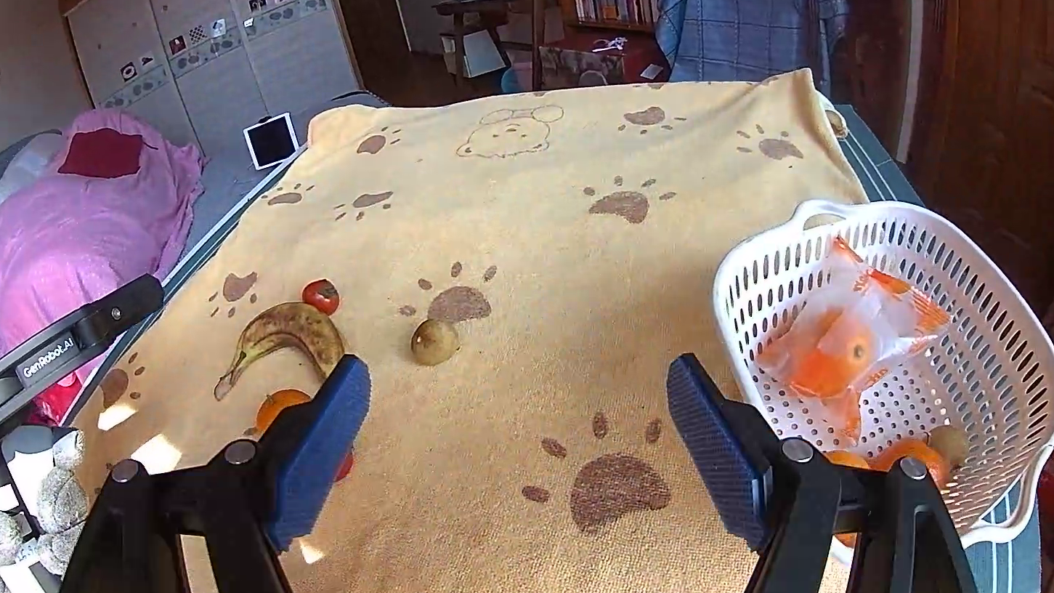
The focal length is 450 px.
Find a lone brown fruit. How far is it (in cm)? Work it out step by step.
Location: (434, 341)
Edge pixels: (411, 351), (456, 331)
Size in pixels = √((456 - 411)² + (351 - 331)²) = 49 px
True size ≈ 2.9 cm
Distance = focal length · true size / size in pixels = 450 · 2.9 / 49 = 26.6 cm
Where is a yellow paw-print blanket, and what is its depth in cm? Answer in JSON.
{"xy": [556, 203], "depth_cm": 35.6}
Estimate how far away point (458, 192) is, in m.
0.40
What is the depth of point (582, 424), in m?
0.21
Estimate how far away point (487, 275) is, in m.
0.31
